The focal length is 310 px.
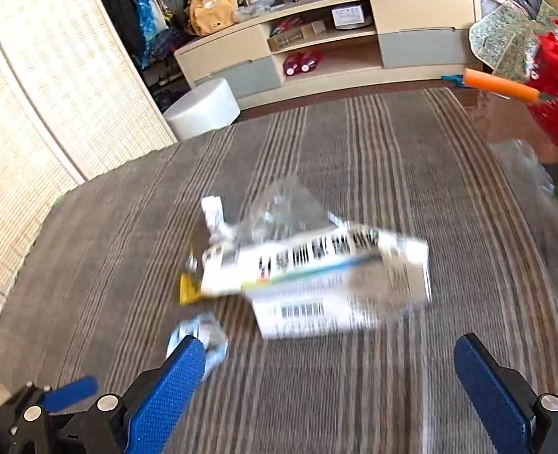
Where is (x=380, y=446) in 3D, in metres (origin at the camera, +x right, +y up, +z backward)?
(0.060, -0.139, -0.152)

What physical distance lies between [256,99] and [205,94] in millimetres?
314

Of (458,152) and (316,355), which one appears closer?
(316,355)

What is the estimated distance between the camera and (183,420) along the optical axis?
0.211 metres

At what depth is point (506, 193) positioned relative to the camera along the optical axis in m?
0.236

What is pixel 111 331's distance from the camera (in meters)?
0.310

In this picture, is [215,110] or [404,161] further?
[215,110]

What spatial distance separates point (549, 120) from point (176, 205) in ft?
1.581

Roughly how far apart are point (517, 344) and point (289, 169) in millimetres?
309

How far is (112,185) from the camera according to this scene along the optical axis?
59.3 centimetres

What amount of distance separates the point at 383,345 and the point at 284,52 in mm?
1585

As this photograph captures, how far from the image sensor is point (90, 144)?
2.951 ft

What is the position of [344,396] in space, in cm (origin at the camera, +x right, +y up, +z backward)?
(4.2, -11.5, -18.3)

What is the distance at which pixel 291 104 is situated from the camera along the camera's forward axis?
1.444 m

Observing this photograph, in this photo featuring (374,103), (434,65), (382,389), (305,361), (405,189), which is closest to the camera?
(382,389)

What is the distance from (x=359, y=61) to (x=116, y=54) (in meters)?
1.119

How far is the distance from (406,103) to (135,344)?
0.465 metres

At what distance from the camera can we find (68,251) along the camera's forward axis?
49.4cm

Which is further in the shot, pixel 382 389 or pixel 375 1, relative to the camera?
pixel 375 1

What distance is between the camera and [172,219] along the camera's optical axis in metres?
0.402

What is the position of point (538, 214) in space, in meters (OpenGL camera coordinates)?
(0.338, 0.026, -0.303)

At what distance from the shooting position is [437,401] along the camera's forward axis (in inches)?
6.14

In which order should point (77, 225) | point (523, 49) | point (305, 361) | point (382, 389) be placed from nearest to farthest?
point (382, 389) < point (305, 361) < point (77, 225) < point (523, 49)
